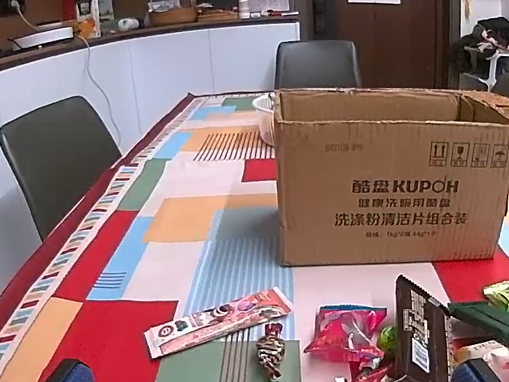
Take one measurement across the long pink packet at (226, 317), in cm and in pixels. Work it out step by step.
Physical size ≈ 12.5 cm
Edge pixels: (147, 345), (285, 298)
Size in the image = √((285 − 147)² + (345 − 298)²) = 146 px
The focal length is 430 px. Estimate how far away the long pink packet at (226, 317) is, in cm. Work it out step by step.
Depth = focal length × physical size ÷ size in the image = 430 × 12.5 ÷ 146 = 36.8 cm
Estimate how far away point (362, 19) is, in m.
2.352
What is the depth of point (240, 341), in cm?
34.3
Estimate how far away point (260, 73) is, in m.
2.084
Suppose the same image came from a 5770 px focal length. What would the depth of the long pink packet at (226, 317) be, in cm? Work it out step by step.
Depth = focal length × physical size ÷ size in the image = 5770 × 12.5 ÷ 146 = 494.0 cm
